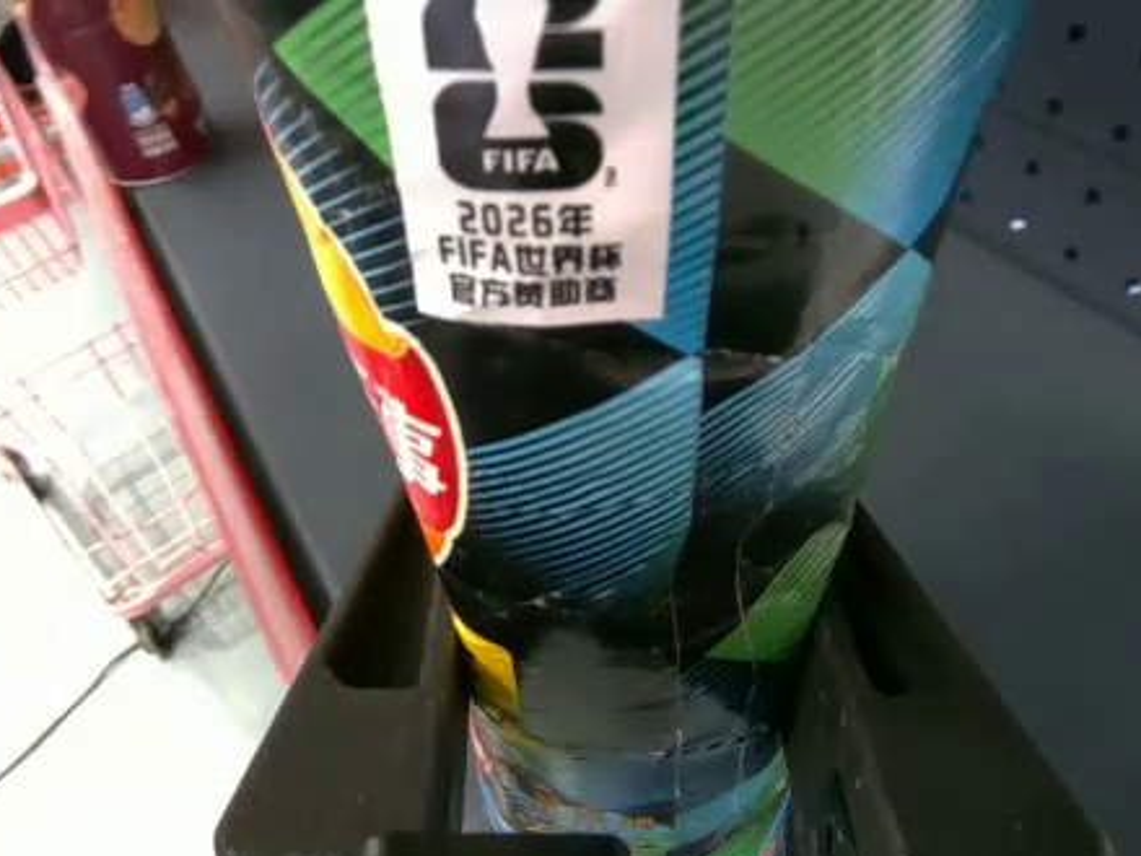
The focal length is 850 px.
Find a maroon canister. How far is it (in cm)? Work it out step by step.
Position in the image: (105, 40)
Opposite edges: (84, 97), (178, 55)
Span in the image = sqrt((178 - 84)**2 + (97 - 55)**2) = 103 px
Real span ~ 5.3 cm
Distance = focal length * real span / span in the image = 850 * 5.3 / 103 = 43.7 cm
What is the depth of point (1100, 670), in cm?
23.1
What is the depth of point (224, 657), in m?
1.377
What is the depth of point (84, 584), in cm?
150.3
